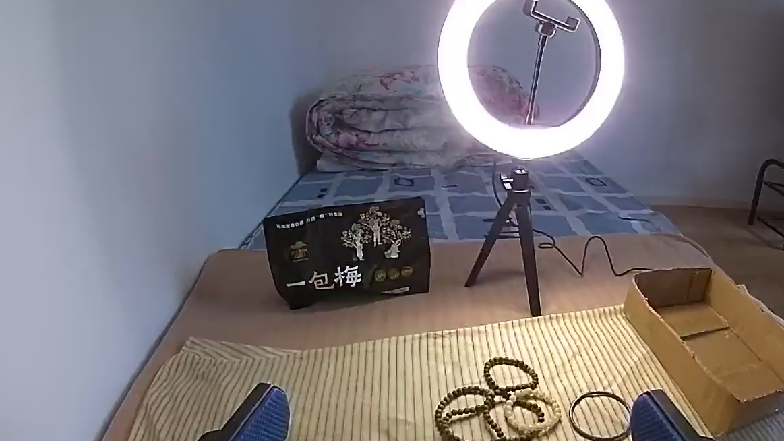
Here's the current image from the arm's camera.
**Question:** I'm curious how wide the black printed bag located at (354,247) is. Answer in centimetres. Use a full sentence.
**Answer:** To fit around the black printed bag located at (354,247), the fingers should spread 13 centimetres.

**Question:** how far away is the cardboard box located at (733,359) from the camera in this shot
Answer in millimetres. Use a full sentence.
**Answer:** The cardboard box located at (733,359) appears at a camera distance of 465 millimetres.

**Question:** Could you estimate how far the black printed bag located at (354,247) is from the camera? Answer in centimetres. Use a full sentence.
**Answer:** The camera is separated from the black printed bag located at (354,247) by 58 centimetres.

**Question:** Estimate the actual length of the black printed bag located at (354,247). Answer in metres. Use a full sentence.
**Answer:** The length of the black printed bag located at (354,247) is about 0.24 metres.

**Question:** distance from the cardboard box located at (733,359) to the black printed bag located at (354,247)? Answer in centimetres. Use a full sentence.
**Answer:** The distance from the cardboard box located at (733,359) to the black printed bag located at (354,247) is 55 centimetres.

